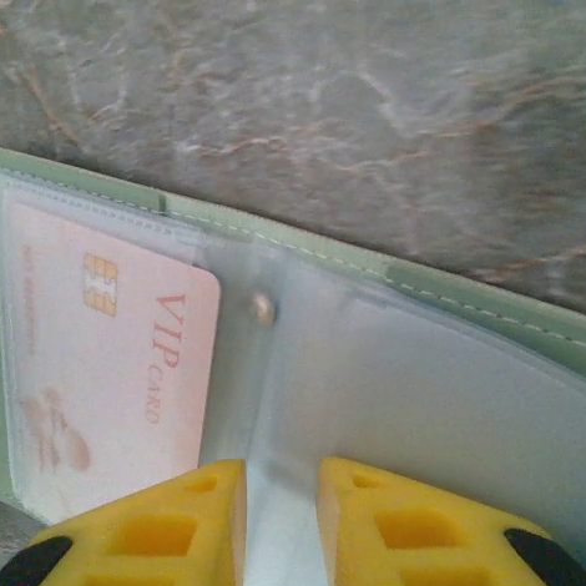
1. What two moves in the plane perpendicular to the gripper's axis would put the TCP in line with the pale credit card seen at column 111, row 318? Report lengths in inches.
The alignment correction needed for the pale credit card seen at column 111, row 318 in the end effector's frame is 1.5 inches to the left and 0.8 inches up.
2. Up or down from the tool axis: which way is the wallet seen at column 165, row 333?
In the tool frame, the vertical direction toward the wallet seen at column 165, row 333 is up.
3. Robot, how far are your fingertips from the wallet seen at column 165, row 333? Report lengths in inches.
Measured from the fingertips, the wallet seen at column 165, row 333 is 1.5 inches away.
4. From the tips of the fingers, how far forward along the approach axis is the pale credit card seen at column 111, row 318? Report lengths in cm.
Projected onto the approach axis, the distance from the fingertips to the pale credit card seen at column 111, row 318 comes to 2.6 centimeters.
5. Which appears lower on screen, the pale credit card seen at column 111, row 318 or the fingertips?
The fingertips are lower in the picture.
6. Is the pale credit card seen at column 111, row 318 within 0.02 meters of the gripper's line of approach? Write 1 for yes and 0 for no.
0
